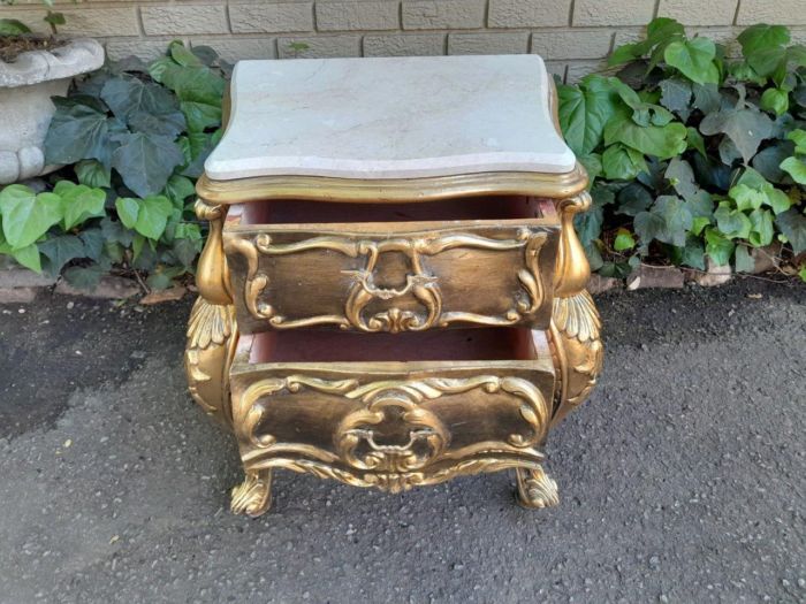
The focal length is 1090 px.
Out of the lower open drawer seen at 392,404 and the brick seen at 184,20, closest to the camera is the lower open drawer.
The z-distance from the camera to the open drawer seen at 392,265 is 179 centimetres.
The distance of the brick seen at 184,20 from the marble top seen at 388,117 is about 102 centimetres.
